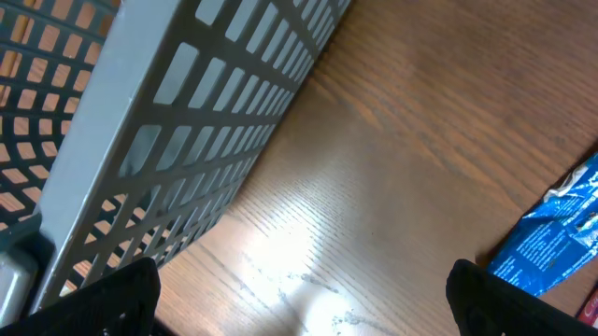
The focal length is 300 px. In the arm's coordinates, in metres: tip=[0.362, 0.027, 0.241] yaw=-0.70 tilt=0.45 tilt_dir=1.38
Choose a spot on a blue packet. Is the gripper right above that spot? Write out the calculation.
Blue packet: pixel (551, 244)
Going straight down, the gripper lands at: (352, 183)
Error right in the picture ~ 0.185 m
Error up in the picture ~ -0.047 m
Picture right, in the arm's axes = (cos(yaw), sin(yaw)) = (cos(-0.70), sin(-0.70)) = (0.765, -0.644)
Picture up, in the arm's axes = (-sin(yaw), cos(yaw)) = (0.644, 0.765)
Move = error right * picture right + error up * picture up = 0.185 * (0.765, -0.644) + (-0.047) * (0.644, 0.765) = (0.111, -0.155) m
Target = tip + move = (0.362, 0.027) + (0.111, -0.155) = (0.473, -0.128) m
Length of the move = sqrt(0.111**2 + (-0.155)**2) = 0.191 m
Lined up (within 0.02 m)? 0.191 >= 0.02, so no
